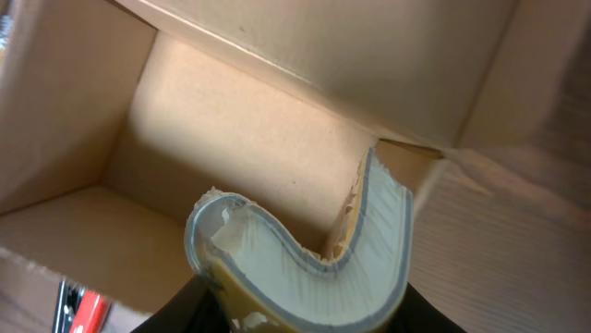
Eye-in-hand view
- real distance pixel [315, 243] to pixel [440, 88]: 15.4 centimetres
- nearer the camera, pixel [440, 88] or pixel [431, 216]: Pixel [440, 88]
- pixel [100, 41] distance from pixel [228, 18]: 9.3 centimetres
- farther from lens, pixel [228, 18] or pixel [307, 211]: Pixel [307, 211]
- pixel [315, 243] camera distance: 23.7 centimetres
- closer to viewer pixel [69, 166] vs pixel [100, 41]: Pixel [100, 41]
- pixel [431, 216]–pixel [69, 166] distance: 26.0 centimetres
